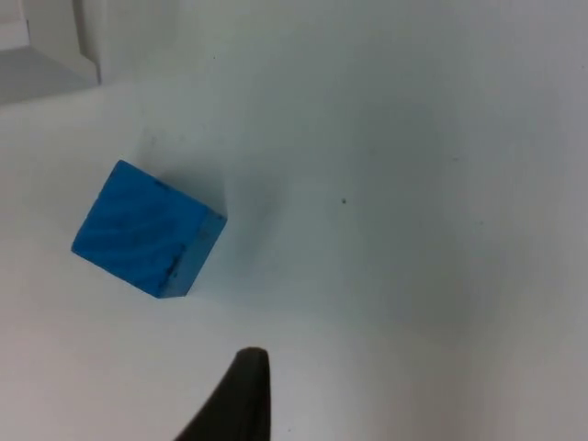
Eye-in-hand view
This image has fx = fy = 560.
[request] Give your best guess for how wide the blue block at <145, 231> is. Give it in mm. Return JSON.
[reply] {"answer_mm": 64}
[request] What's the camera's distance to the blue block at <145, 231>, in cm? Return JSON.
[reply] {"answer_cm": 26.3}
